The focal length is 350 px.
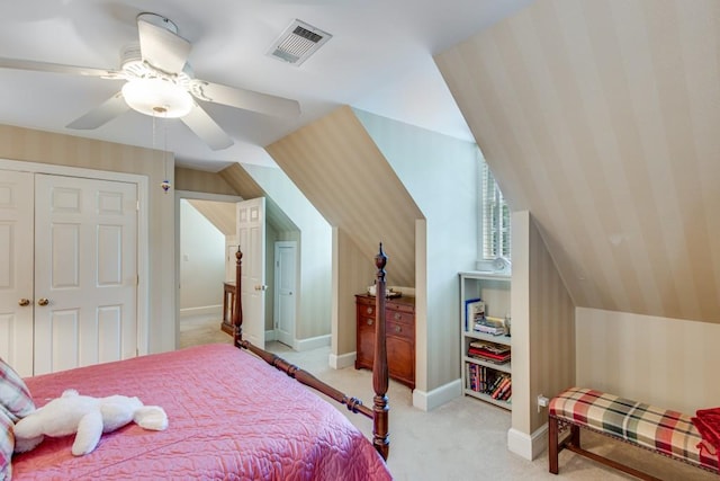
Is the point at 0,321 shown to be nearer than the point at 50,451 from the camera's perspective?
No

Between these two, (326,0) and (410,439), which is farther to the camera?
(410,439)

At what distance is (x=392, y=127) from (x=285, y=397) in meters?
2.07

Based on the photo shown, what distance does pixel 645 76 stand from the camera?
56.3 inches

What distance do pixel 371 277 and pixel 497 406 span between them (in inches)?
75.9

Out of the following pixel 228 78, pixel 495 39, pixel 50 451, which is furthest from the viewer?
pixel 228 78

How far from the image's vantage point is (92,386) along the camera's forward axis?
1.77m

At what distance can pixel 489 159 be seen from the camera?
2207mm

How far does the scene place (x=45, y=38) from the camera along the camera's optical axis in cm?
170

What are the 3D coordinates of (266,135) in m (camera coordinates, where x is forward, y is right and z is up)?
(3.21, -0.85, 0.95)

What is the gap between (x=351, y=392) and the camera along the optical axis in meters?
3.42

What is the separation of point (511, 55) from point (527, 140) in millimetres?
478

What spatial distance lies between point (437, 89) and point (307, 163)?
4.82 ft

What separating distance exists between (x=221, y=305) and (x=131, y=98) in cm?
639

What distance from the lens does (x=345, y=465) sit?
4.56 feet

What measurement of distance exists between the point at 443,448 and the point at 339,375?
1.60 meters

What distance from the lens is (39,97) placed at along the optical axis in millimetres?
2381

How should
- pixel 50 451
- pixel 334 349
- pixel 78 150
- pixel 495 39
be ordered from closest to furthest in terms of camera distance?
pixel 50 451 → pixel 495 39 → pixel 78 150 → pixel 334 349

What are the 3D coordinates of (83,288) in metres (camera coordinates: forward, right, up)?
(3.21, -2.51, -0.44)

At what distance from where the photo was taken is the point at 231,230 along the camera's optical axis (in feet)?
20.6

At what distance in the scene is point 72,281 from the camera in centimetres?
316

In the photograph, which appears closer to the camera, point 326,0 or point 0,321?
point 326,0

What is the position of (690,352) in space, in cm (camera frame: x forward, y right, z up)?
(234, 218, -74)
